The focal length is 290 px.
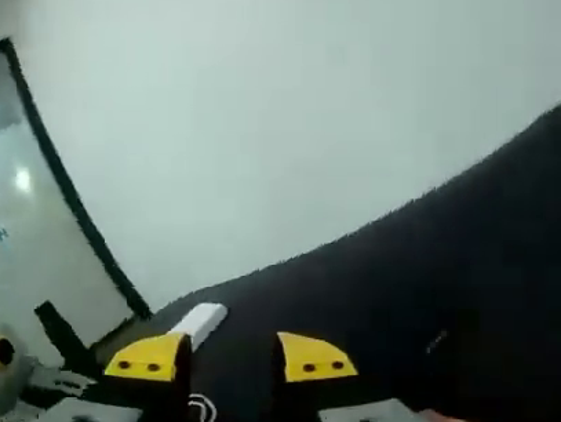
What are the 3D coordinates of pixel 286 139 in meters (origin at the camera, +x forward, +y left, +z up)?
(0.557, -0.013, 0.137)

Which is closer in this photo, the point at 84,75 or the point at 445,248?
the point at 445,248

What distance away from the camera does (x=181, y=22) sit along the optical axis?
0.529 meters

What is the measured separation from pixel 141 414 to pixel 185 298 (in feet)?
2.819

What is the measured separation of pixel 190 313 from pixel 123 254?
0.603 metres

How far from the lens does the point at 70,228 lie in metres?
0.935

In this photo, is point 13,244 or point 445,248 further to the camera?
point 13,244

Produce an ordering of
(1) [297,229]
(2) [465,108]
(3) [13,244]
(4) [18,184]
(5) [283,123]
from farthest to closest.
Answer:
(4) [18,184] > (3) [13,244] > (1) [297,229] > (5) [283,123] > (2) [465,108]

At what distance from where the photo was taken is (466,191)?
37.8 centimetres

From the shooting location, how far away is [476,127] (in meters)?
0.406

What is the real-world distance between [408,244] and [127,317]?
1064 mm

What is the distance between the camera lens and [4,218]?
0.703 meters

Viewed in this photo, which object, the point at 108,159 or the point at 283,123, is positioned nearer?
the point at 283,123

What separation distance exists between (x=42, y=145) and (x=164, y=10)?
86.9cm

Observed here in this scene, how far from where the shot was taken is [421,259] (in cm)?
31.7

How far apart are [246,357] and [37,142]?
123.7 centimetres

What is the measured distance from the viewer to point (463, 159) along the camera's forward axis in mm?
435

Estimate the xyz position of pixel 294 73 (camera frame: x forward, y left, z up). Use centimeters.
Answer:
(49.7, -3.2, 25.1)

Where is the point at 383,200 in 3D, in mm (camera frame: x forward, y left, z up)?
(526, -195, 18)

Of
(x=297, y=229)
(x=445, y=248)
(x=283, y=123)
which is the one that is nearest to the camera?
(x=445, y=248)

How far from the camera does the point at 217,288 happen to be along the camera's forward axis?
760 mm

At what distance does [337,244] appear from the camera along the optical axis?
55.6 centimetres

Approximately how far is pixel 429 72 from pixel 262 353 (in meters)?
0.493
